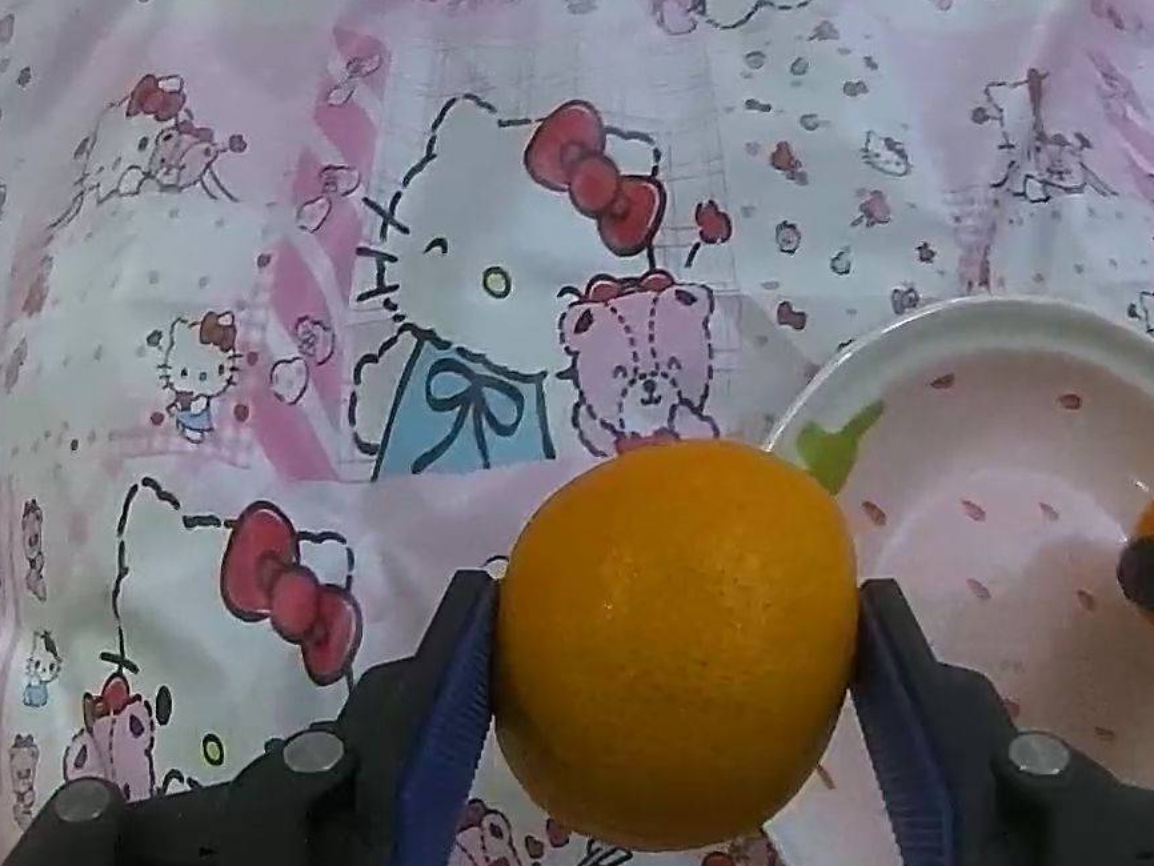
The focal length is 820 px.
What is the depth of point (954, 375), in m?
0.238
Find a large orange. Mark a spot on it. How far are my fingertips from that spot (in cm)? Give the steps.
Where the fingertips would meet: at (671, 602), depth ≈ 13.1 cm
Large orange: at (678, 605), depth ≈ 9.9 cm
Ahead = object depth - fingertip depth = 9.9 - 13.1 = -3.2 cm
Right of the fingertips ≈ 0.1 cm
Down from the fingertips ≈ -0.8 cm
Distance = sqrt(ahead^2 + right^2 + down^2) = sqrt((-3.2)^2 + 0.1^2 + (-0.8)^2) = 3.3 cm
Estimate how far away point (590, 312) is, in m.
0.234
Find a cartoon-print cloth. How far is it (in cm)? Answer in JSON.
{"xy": [552, 9], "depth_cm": 29.0}
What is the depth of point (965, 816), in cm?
6.8
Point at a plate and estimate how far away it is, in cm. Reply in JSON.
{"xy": [989, 442], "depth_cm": 24.2}
